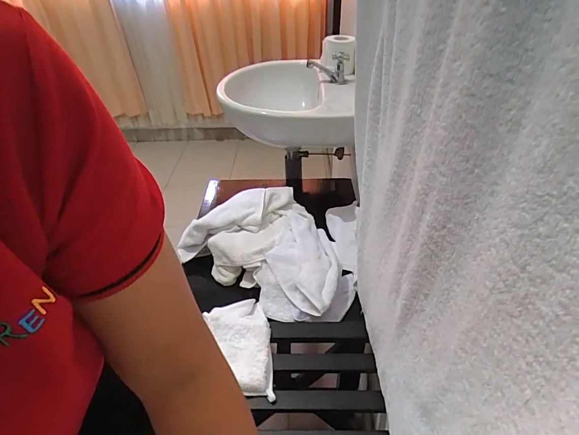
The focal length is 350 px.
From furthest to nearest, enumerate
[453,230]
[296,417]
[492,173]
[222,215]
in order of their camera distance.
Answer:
[222,215]
[296,417]
[453,230]
[492,173]

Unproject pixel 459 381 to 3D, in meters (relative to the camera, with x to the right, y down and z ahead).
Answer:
(0.155, 0.149, 0.321)

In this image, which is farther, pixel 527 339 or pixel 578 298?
pixel 527 339

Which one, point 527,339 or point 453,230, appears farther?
point 453,230

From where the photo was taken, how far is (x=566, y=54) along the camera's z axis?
0.601ft

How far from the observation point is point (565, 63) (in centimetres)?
18.3

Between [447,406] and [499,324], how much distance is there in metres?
0.150

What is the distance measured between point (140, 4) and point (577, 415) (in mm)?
2593

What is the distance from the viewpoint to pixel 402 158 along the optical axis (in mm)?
434

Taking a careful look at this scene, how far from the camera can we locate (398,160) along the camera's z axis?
0.444 metres

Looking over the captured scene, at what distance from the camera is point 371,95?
562mm

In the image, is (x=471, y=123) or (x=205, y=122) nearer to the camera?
(x=471, y=123)

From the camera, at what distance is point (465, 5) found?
260 mm

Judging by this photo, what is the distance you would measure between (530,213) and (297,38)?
2.217 metres

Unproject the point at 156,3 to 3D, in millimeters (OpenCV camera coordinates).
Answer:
(-792, -1274, 2098)

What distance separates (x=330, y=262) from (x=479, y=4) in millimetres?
625

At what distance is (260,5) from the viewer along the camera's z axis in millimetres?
2142

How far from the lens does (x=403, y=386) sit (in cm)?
46.0

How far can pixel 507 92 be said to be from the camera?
0.233 metres

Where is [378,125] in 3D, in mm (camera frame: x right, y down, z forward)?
(144, -149, 568)

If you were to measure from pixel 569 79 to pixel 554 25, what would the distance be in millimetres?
38

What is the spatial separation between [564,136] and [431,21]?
207mm

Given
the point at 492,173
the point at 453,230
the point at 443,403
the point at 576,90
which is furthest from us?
the point at 443,403
